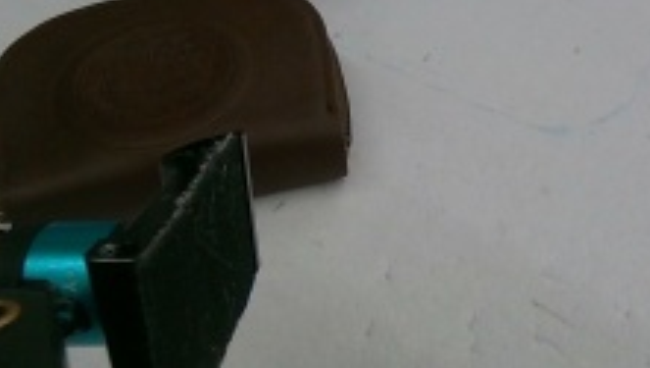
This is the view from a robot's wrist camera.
the pouch @ (169, 89) depth (millimetres)	199
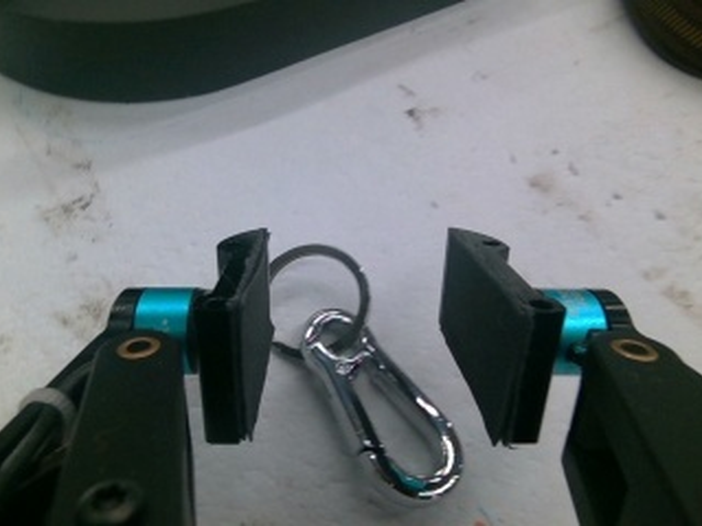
the silver carabiner @ (387, 406) depth (millimetres)	115
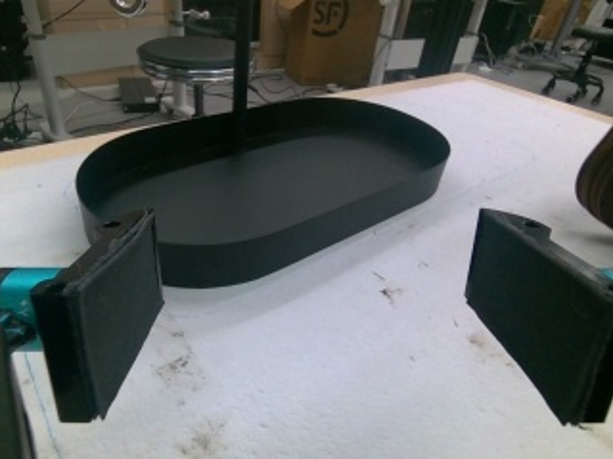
the tray @ (255, 192) depth (millimetres)	309
